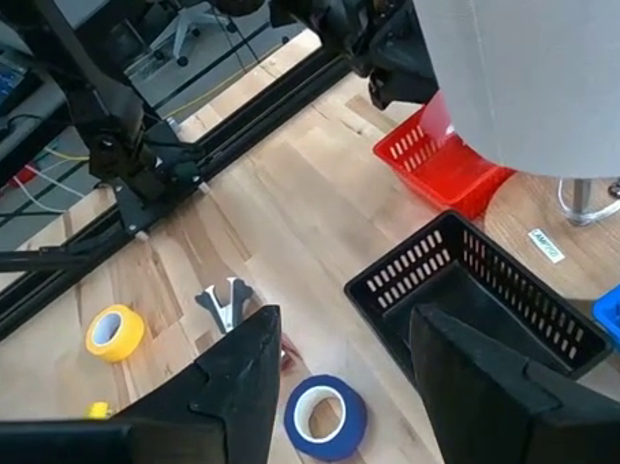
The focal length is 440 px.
Question: If the wrist turned the camera toward the black slotted plastic basket located at (448, 270), would it be turning right or left?
Answer: right

Question: If the camera turned away from the black slotted plastic basket located at (448, 270) by mistake, from which edge of the view would the black slotted plastic basket located at (448, 270) leave, right or left?
Answer: right

